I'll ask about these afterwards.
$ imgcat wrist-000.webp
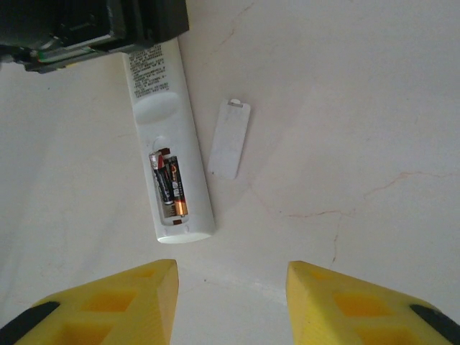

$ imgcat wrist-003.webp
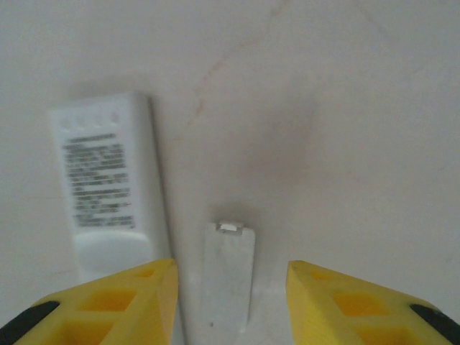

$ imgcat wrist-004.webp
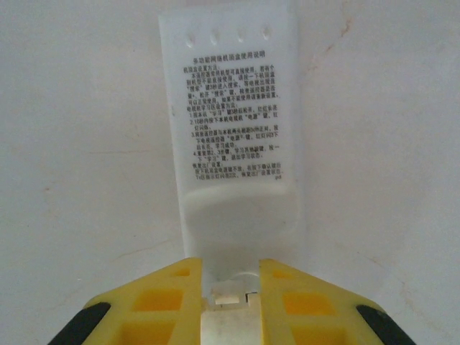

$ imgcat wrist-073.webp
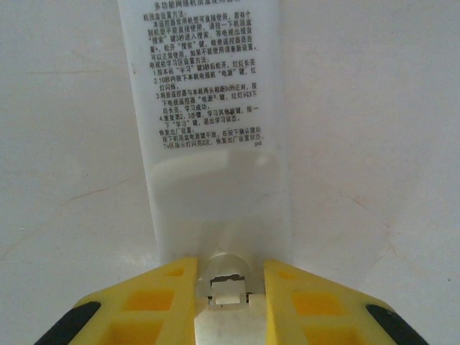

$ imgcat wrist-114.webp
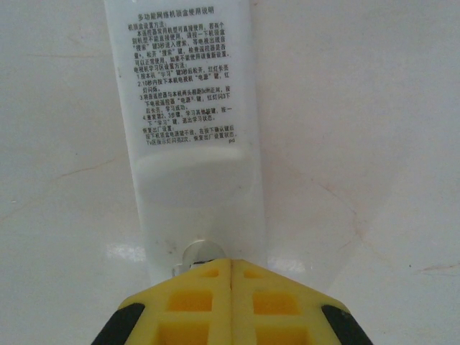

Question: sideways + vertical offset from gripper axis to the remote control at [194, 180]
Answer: 13 millimeters left, 25 millimeters up.

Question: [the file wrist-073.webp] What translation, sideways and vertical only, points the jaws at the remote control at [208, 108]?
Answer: 7 millimeters left, 52 millimeters up.

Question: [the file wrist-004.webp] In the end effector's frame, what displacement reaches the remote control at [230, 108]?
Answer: 1 millimeter left, 48 millimeters up, 29 millimeters forward.

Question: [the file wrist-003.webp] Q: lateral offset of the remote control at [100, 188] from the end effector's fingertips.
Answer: 61 millimeters left.

